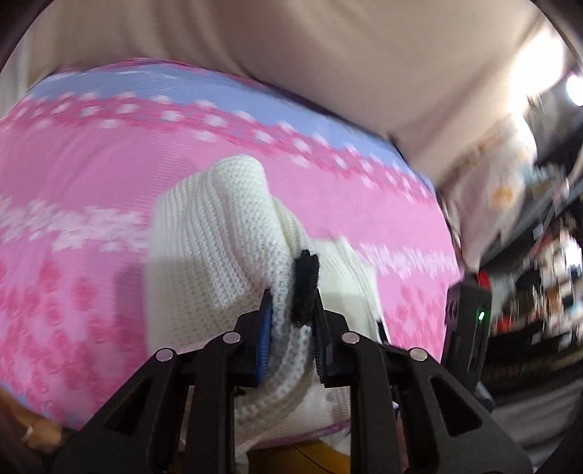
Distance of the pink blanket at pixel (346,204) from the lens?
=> 45.7 cm
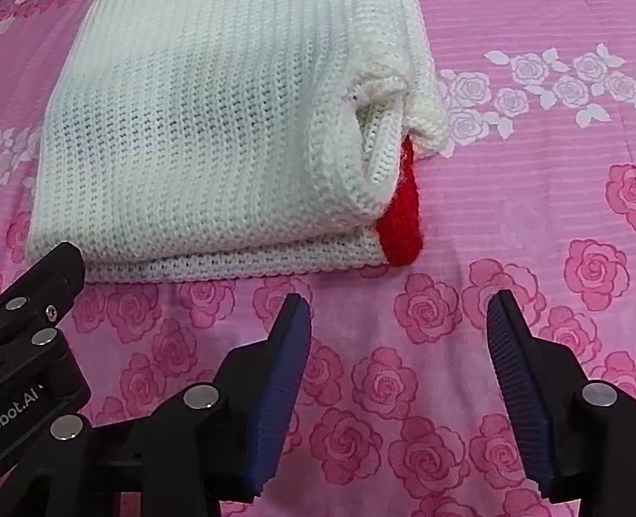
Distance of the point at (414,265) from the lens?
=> 22.6 cm
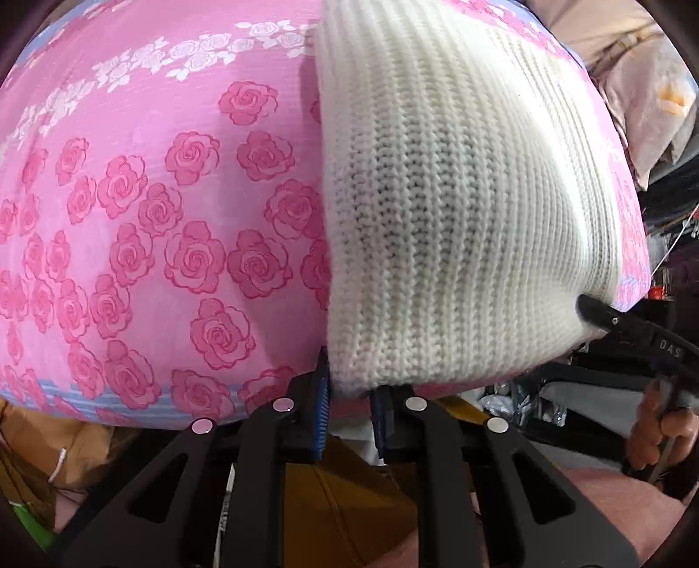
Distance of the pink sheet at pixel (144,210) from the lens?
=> 11.2 cm
